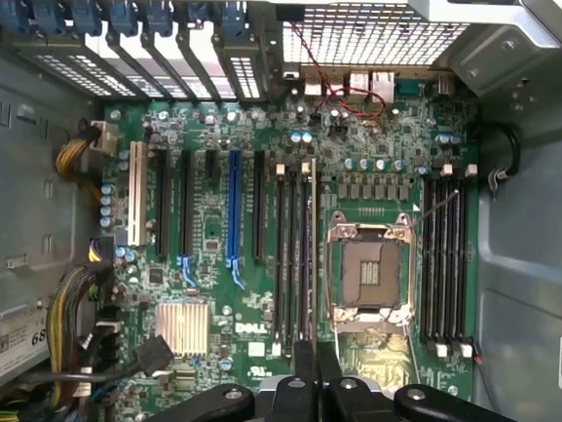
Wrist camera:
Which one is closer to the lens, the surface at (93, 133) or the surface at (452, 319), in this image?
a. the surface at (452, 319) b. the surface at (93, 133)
b
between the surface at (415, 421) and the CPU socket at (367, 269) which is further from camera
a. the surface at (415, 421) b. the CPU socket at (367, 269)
b
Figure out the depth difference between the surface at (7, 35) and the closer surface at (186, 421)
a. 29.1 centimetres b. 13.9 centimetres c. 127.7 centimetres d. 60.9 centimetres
b
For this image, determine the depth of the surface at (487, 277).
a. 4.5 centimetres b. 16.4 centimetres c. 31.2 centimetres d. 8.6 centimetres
c
